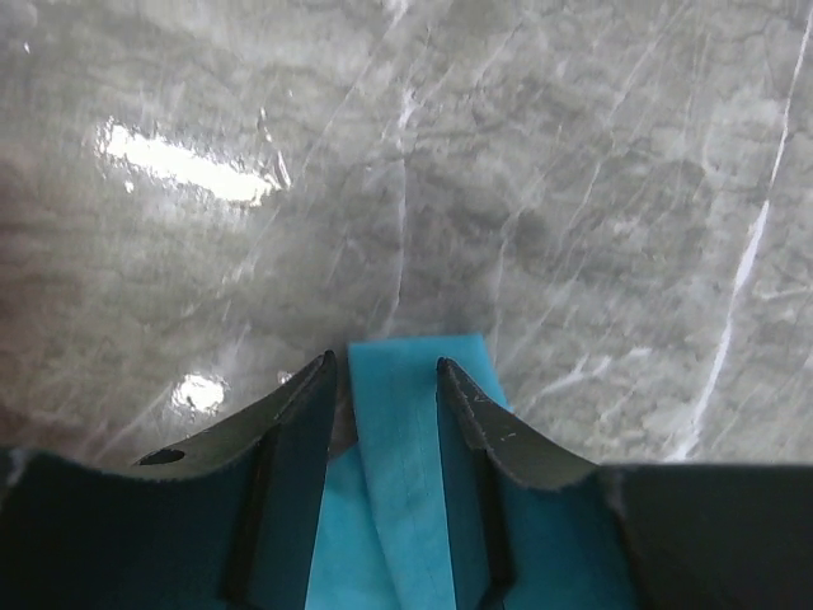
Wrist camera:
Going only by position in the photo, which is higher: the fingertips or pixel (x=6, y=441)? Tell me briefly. In the photo, the fingertips appear higher than pixel (x=6, y=441).
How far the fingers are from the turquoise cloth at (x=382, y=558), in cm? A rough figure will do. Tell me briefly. From the end effector fingertips to the turquoise cloth at (x=382, y=558) it is 7cm.
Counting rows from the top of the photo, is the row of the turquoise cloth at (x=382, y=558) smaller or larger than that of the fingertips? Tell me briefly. The row number is larger for the turquoise cloth at (x=382, y=558).
